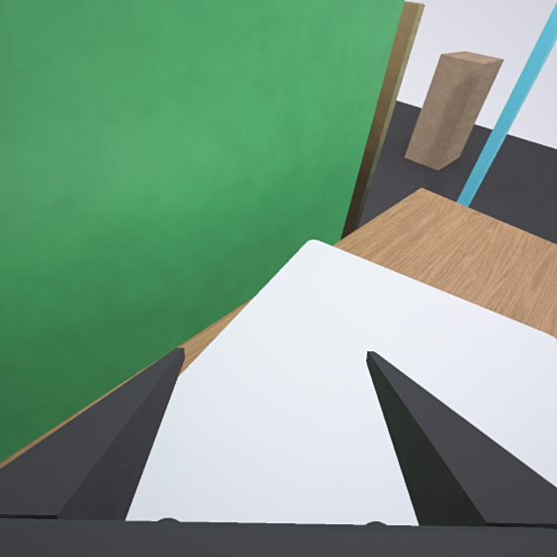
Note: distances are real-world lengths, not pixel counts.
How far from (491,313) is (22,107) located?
607 mm

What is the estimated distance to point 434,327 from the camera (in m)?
0.458

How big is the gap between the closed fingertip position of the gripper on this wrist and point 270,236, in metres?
0.604

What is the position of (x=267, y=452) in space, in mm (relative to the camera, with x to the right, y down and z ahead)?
(-11, 162, 318)

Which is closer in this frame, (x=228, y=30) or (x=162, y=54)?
(x=162, y=54)

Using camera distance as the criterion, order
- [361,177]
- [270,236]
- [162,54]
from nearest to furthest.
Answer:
1. [162,54]
2. [270,236]
3. [361,177]

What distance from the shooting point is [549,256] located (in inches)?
24.52

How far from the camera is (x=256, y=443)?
323 mm

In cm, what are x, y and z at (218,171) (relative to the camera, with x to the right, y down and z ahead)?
(-9.4, -16.7, 53.3)

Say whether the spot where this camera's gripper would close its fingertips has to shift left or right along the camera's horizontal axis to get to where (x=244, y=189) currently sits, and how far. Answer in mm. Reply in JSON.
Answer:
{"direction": "left", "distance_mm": 59}

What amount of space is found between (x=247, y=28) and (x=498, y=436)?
0.563 meters

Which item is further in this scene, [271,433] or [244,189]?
[244,189]

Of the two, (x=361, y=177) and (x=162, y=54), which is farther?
(x=361, y=177)

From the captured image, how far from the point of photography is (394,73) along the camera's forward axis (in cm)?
129.8

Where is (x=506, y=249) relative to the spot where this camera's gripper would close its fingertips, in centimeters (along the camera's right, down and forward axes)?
(41.9, -8.6, 47.9)

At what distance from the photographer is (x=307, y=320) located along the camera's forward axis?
0.445m

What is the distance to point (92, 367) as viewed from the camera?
1.804 feet

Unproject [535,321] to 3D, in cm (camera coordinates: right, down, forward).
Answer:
(36.8, 6.2, 48.9)

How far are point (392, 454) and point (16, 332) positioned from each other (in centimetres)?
45.7

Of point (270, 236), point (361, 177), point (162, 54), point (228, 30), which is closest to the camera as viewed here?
point (162, 54)

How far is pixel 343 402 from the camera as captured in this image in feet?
1.194

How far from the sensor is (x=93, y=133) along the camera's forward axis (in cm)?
37.3

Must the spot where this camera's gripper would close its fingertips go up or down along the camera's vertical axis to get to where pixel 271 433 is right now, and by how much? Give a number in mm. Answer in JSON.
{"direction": "down", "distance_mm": 118}

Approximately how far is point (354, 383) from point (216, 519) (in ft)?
0.619

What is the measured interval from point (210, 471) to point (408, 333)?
288 millimetres

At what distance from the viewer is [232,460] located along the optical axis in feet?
1.018

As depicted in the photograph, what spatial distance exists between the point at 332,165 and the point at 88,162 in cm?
53.5
